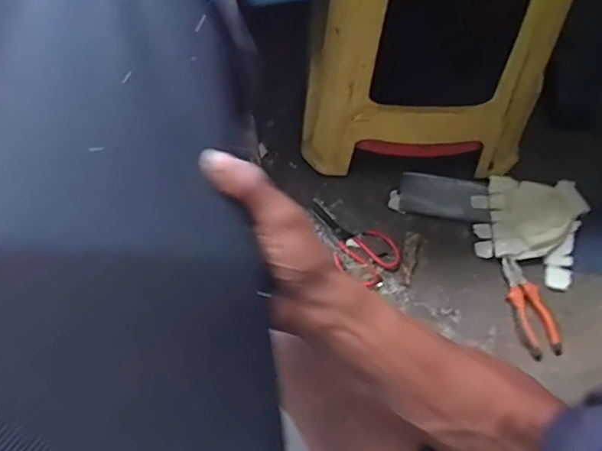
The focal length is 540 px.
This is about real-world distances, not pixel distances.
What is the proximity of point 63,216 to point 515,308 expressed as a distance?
0.754 meters

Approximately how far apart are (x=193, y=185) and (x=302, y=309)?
0.403 ft

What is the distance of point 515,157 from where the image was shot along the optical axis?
0.937 meters

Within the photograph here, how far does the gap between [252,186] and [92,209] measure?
10.0cm

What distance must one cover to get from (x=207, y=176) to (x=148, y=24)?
11.4 cm

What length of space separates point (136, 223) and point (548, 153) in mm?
823

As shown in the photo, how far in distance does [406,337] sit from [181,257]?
0.597ft

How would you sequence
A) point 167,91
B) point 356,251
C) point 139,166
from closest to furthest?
point 139,166
point 167,91
point 356,251

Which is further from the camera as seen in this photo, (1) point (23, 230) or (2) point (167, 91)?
(2) point (167, 91)

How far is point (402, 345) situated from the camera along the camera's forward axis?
40.0cm

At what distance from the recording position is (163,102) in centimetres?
33.2

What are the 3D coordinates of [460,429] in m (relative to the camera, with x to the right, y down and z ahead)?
(0.120, 0.154, 0.414)

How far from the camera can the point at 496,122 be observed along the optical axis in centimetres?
83.3

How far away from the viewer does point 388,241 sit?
91.5cm

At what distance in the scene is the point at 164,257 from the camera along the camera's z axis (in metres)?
0.311

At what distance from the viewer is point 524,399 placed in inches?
16.70

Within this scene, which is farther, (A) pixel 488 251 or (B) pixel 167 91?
(A) pixel 488 251

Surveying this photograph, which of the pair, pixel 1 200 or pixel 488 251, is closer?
pixel 1 200

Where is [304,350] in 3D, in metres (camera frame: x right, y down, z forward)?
(0.003, 0.115, 0.497)

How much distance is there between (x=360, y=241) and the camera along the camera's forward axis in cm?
90.8

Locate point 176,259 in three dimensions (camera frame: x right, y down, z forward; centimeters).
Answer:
(-7.3, 2.0, 31.3)

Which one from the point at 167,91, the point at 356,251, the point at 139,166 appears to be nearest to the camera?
the point at 139,166

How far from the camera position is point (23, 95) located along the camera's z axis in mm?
277
